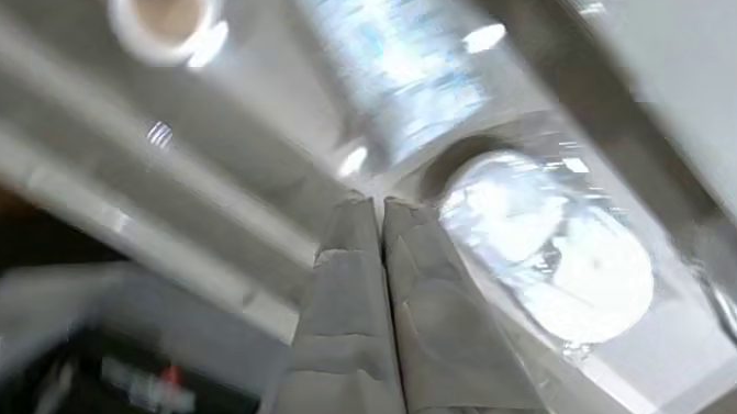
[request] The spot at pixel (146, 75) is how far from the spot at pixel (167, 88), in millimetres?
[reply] 17 mm
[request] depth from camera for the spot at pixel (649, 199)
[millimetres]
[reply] 719 mm
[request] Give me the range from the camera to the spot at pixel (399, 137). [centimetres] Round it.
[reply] 53 cm
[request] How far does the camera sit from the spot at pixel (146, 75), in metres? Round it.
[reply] 0.49 m
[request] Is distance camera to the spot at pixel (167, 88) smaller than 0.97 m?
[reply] yep
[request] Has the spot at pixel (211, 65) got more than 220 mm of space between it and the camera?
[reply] yep
